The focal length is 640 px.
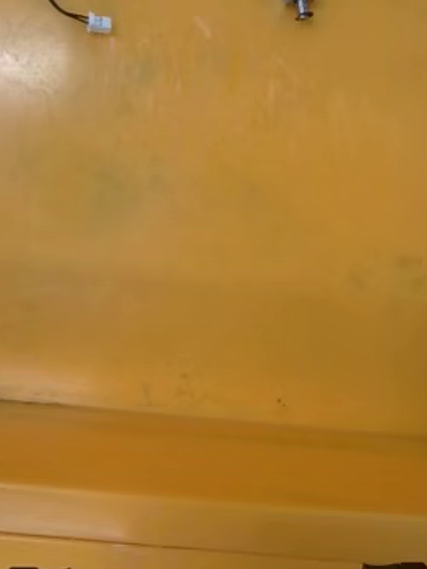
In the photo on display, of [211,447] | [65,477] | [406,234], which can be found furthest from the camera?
[406,234]

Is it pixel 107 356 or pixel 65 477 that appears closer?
pixel 65 477

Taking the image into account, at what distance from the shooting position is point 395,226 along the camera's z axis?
0.243 m

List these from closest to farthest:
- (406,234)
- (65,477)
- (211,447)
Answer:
1. (65,477)
2. (211,447)
3. (406,234)

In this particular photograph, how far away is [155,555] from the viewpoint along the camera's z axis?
0.183 metres

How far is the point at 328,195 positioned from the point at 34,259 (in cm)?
11.3

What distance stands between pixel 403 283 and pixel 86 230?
0.122 meters

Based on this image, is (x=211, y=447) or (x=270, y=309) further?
(x=270, y=309)

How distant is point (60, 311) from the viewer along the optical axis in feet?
0.791

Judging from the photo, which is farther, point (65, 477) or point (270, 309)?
point (270, 309)

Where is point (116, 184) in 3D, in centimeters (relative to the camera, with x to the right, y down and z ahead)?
(-3.6, -3.7, 23.8)

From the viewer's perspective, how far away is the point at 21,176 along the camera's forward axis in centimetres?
23.6

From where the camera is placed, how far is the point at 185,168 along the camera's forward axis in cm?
23.8

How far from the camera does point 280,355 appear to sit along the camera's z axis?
246mm

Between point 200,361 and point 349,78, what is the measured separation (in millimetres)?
120

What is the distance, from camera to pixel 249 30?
0.769 feet

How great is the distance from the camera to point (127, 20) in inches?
9.15

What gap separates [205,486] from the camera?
0.626 ft

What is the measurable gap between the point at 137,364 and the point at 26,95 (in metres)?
0.107

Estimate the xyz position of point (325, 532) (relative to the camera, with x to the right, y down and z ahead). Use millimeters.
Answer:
(33, 72, 184)

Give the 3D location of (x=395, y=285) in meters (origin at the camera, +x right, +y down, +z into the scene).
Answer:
(0.070, 0.000, 0.245)

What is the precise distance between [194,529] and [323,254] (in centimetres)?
11.2

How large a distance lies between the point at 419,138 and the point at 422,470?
12.2 cm
